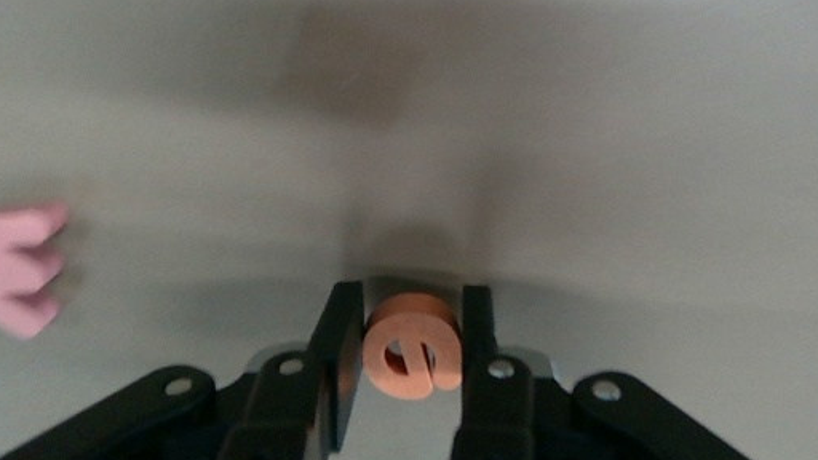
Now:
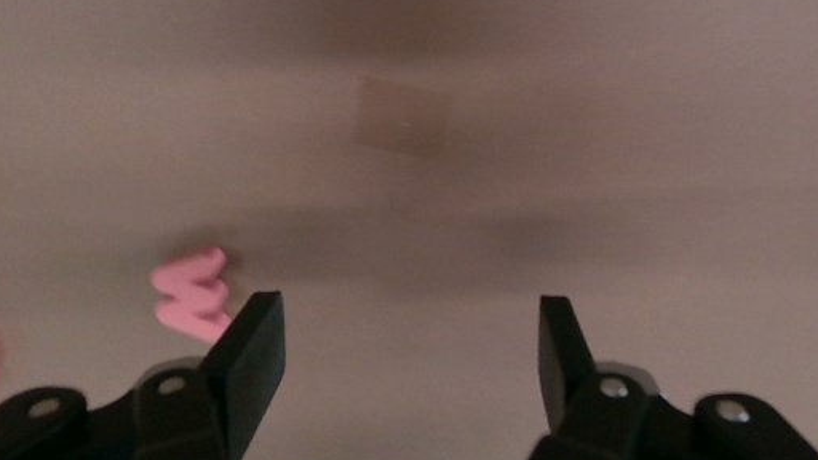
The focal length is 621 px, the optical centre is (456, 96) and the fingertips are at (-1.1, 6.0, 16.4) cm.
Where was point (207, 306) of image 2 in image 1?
[26, 284]
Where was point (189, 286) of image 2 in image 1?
[7, 253]
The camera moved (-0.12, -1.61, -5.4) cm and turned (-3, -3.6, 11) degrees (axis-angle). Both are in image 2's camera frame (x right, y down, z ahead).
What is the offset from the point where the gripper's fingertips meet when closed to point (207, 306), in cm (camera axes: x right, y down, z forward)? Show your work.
Match in image 1: (26, 284)
Lens distortion: small
Without the rotation = (26, 284) rotated by (3, 3.6, -11) degrees = (125, 313)
Shift in x = 125 - 207 = -82 px
Pixels from centre = 125 - 456 = -331 px
Depth = (focal length * move right - pixels from centre * move ahead) / shift = (621 * (-0.12) - (-331) * (-5.4)) / (-82) = (-74.52 - 1787.4) / (-82) = -1861.92 / (-82) = 22.7 cm
Right of the camera = (x - centre x) * depth / focal length = (207 - 456) * 22.7 / 621 = -9.1 cm
Down from the camera = (y - centre y) * depth / focal length = (306 - 96) * 22.7 / 621 = 7.7 cm
Offset = (right, down, depth) - fingertips = (-9.1, 7.7, 22.7) - (-1.1, 6.0, 16.4) = (-8.0, 1.7, 6.3) cm
Between the fingers? no
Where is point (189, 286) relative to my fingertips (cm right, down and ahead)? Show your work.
Match in image 1: (7, 253)
Lens distortion: small
Without the rotation = (7, 253) rotated by (3, 3.6, -11) degrees = (102, 288)
Shift in x = 102 - 189 = -87 px
Pixels from centre = 102 - 456 = -354 px
Depth = (focal length * move right - pixels from centre * move ahead) / shift = (621 * (-0.12) - (-354) * (-5.4)) / (-87) = (-74.52 - 1911.6) / (-87) = -1986.12 / (-87) = 22.8 cm
Right of the camera ~ -9.9 cm
Down from the camera ~ 7.1 cm
Offset = (right, down, depth) - fingertips = (-9.9, 7.1, 22.8) - (-1.1, 6.0, 16.4) = (-8.8, 1.1, 6.4) cm
Between the fingers? no
